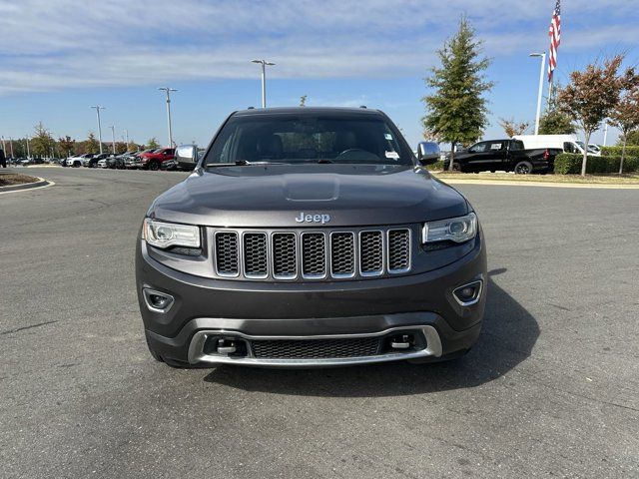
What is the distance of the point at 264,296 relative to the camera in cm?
244

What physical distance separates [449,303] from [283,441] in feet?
3.56

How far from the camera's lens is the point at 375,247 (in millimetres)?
2549

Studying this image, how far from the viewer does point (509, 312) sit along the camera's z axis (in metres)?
4.26

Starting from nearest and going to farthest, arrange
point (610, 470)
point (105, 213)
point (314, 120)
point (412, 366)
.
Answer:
point (610, 470)
point (412, 366)
point (314, 120)
point (105, 213)

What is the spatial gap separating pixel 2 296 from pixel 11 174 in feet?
71.2

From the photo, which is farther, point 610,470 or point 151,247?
point 151,247

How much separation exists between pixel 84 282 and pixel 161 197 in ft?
9.06

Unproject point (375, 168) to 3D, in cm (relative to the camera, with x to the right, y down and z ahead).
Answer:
(40, -51, 358)

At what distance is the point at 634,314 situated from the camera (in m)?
4.27

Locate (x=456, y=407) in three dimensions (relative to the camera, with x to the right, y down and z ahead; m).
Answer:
(0.75, 0.92, 2.76)

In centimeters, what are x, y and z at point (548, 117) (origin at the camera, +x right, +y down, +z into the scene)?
(1561, -833, 3425)

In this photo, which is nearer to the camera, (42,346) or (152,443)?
(152,443)

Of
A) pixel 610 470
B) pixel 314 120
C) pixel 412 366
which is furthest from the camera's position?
pixel 314 120

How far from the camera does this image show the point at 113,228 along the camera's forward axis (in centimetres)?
894

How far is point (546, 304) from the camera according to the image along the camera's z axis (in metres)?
4.50

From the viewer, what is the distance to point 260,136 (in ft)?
13.8

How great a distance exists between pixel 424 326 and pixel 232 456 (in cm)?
112

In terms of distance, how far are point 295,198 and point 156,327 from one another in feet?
3.31

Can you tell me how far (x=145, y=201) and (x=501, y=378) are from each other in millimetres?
12328

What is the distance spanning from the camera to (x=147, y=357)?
3.44 m

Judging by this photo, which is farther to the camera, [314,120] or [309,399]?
[314,120]

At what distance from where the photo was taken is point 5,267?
19.7ft
